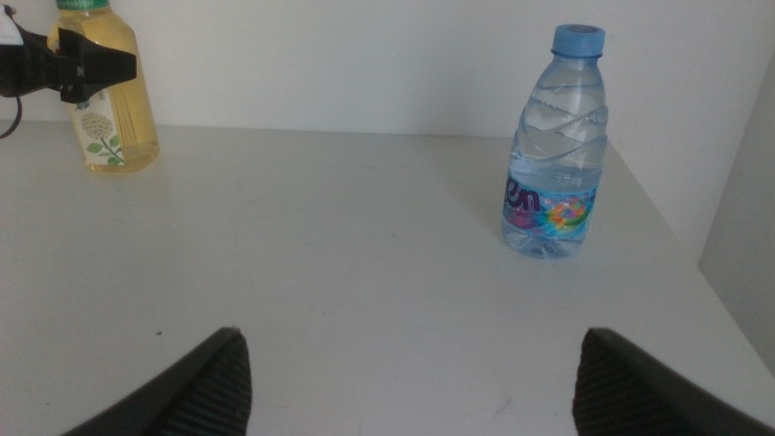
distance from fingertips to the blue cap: 29 centimetres
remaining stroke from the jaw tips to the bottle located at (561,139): 27 centimetres
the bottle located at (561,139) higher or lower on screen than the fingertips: higher
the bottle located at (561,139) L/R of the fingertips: right
